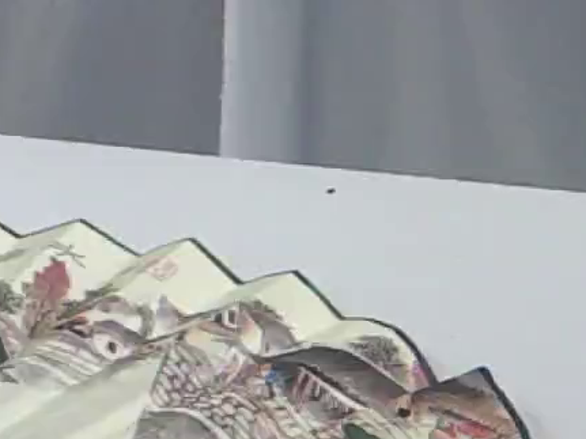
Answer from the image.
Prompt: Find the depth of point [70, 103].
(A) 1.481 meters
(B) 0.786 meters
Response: (A) 1.481 meters

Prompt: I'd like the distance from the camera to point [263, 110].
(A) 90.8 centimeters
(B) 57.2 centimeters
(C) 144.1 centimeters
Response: (C) 144.1 centimeters

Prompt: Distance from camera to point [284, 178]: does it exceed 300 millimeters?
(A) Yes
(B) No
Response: (A) Yes

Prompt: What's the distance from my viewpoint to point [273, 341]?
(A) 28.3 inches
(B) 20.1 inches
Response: (B) 20.1 inches

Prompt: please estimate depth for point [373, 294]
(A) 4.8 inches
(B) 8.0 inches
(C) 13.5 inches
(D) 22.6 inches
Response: (D) 22.6 inches

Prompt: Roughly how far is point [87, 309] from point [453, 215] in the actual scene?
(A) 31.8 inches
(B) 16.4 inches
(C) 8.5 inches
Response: (C) 8.5 inches

